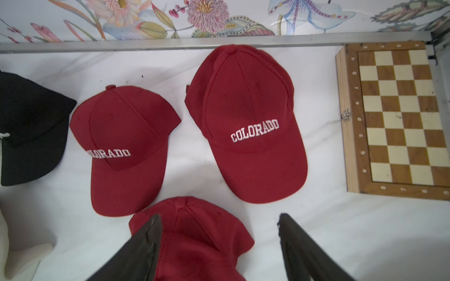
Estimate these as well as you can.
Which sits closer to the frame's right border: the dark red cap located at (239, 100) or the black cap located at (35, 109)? the dark red cap
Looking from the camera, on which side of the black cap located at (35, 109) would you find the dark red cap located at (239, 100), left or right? right
